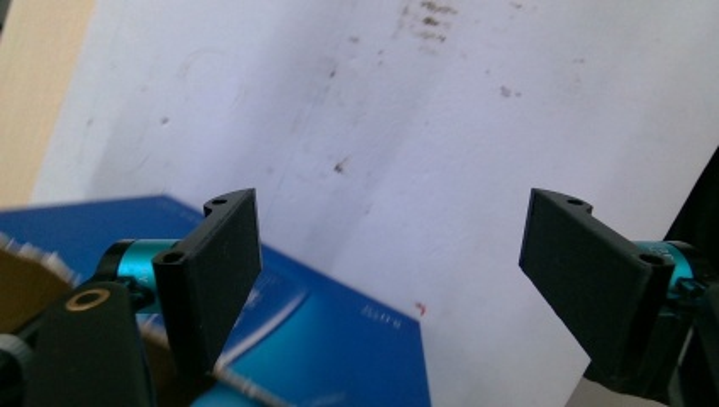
the depth at the surface at (x=306, y=112) in centimeters?

30.3

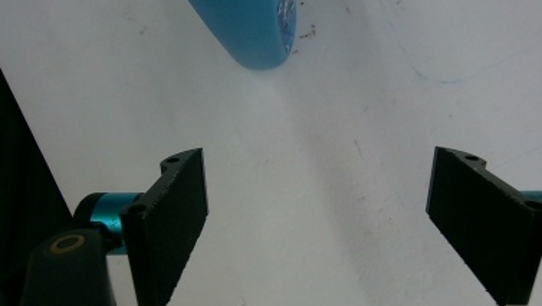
the depth at the surface at (x=302, y=115) in centimeters?

24.4

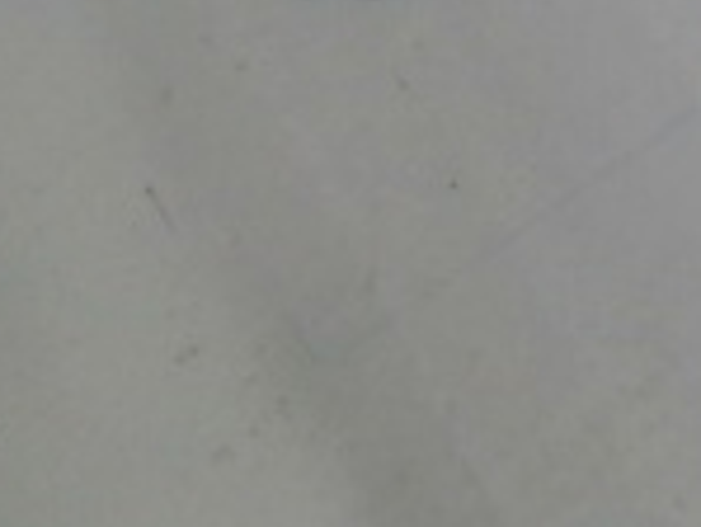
the depth at the surface at (x=628, y=11) in centimeters?

29.6

